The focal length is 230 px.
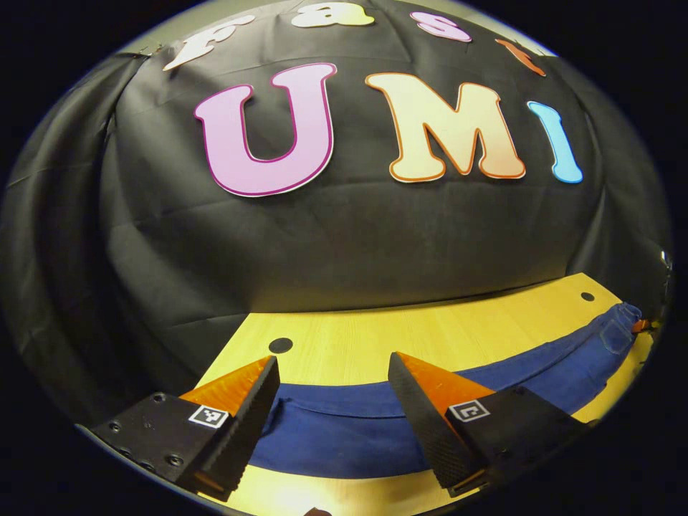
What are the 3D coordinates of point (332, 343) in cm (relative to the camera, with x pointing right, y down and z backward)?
(-2.2, 20.2, -44.6)

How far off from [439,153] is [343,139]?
18.6 centimetres

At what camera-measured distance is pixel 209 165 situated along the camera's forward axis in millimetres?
382

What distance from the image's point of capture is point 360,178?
0.40m

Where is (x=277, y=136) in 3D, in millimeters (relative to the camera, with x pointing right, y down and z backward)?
(-121, -261, -363)

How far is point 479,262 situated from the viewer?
0.47 meters

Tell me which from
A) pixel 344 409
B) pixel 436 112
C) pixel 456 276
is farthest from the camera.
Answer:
pixel 456 276

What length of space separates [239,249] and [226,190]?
0.503 ft

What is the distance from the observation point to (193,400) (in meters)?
0.07

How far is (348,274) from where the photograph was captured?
1.630 feet

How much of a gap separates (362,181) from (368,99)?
190mm

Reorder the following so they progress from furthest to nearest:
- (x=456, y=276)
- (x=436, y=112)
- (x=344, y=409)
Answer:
1. (x=456, y=276)
2. (x=436, y=112)
3. (x=344, y=409)

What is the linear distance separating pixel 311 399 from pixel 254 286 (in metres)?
0.33

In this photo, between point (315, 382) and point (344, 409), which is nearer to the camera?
point (344, 409)

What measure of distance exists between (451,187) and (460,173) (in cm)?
4.0

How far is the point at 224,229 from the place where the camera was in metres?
0.45

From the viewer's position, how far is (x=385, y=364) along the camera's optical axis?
37.1 centimetres

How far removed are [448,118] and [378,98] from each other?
14.5 cm

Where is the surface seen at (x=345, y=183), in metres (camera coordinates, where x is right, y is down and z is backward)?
(0.003, -0.158, -0.405)

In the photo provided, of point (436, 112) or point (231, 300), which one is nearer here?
point (436, 112)

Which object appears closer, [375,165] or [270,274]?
[375,165]

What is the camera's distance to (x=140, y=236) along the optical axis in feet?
1.46

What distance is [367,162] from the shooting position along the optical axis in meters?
0.39
